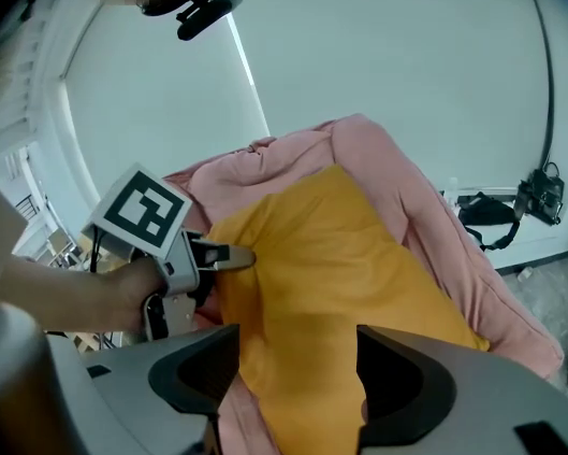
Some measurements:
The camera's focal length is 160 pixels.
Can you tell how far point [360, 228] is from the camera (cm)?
23.1 cm.
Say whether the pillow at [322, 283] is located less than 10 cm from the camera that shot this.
No.
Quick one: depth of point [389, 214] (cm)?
30.9 cm.
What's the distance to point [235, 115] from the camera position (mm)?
683 mm.
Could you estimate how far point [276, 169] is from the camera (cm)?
37.0 cm.
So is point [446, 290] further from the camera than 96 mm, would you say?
Yes.
